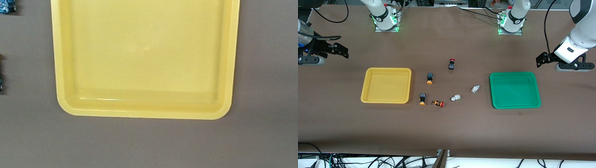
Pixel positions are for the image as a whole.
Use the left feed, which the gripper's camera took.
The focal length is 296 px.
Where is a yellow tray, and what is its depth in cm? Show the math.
Pixel: (145, 43)
Edges: (53, 42), (235, 50)
Size in the image = √((235 − 53)² + (50 − 42)²) = 182 px
True size ≈ 33.4 cm
Distance from the camera = focal length × true size ÷ size in the image = 296 × 33.4 ÷ 182 = 54.3 cm
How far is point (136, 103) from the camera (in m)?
0.59
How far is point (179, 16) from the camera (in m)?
0.56
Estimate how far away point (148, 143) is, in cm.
61.8
